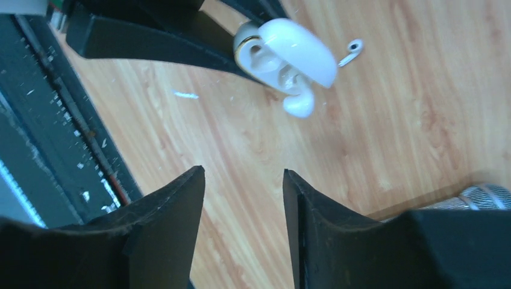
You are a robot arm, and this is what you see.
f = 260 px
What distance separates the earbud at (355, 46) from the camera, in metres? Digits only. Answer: 0.272
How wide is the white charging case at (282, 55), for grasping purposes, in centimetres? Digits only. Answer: 4.9
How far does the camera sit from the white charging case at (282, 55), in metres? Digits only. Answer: 0.127
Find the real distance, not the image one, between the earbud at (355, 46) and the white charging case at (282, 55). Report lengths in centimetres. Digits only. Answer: 18.3
